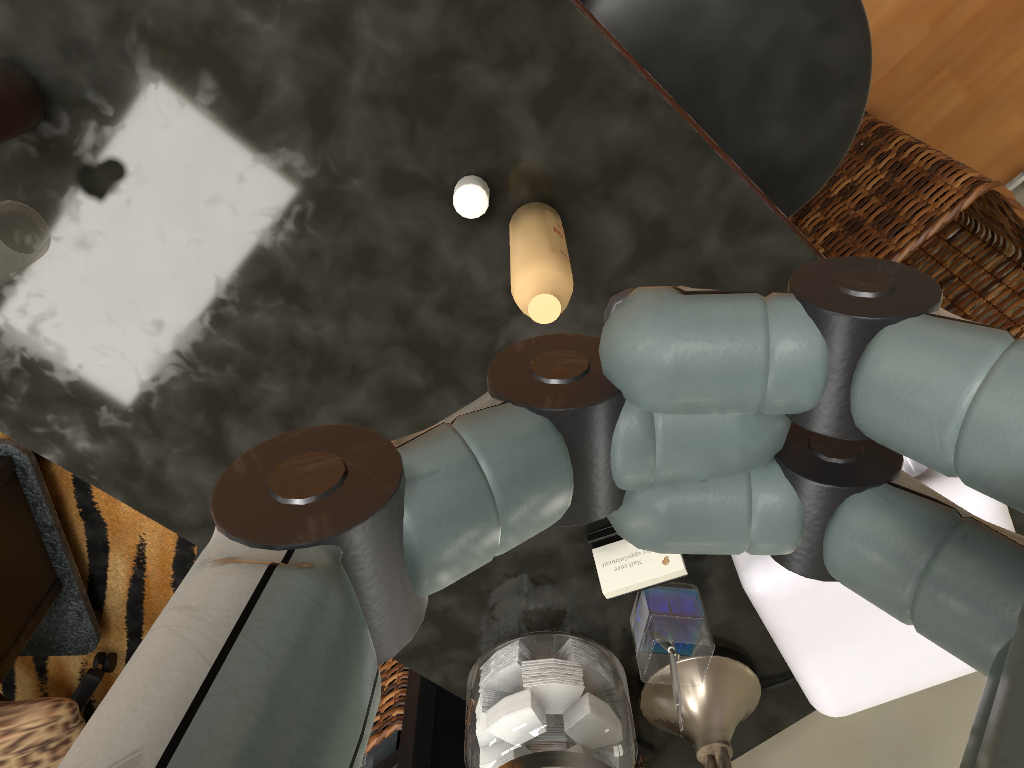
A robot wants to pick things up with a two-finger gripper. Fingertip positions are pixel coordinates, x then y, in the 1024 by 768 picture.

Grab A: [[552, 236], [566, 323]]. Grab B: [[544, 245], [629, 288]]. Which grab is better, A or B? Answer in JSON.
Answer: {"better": "A", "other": "misses"}

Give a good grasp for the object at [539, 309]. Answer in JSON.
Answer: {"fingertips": [[481, 296], [602, 268]]}

